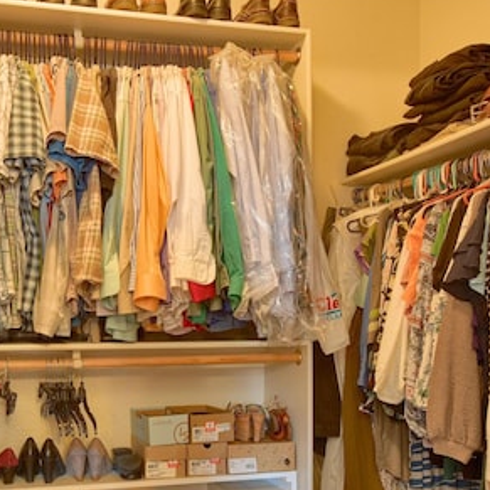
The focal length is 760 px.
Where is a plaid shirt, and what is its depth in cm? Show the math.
Position in the image: (27, 165)
Edge pixels: (21, 68), (27, 320)
Apparent span = √((27 − 21)² + (320 − 68)²) = 252 px
True span ≈ 70.9 cm
Distance from the camera = focal length × true span ÷ apparent span = 760 × 70.9 ÷ 252 = 213.8 cm
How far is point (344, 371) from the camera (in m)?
2.63
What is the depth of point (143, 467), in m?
2.46
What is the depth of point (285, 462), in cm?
250.3
